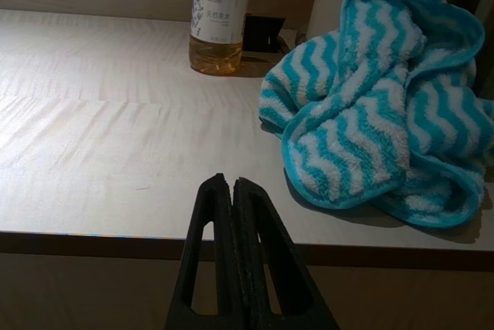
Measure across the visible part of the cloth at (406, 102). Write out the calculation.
True size: about 16.5 cm
Opposite edges: (283, 153), (474, 75)
Size in the image = sqrt((474 - 283)^2 + (153 - 75)^2) = 206 px
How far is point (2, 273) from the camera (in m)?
0.28
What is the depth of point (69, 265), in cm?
27.8
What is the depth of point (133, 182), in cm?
31.5
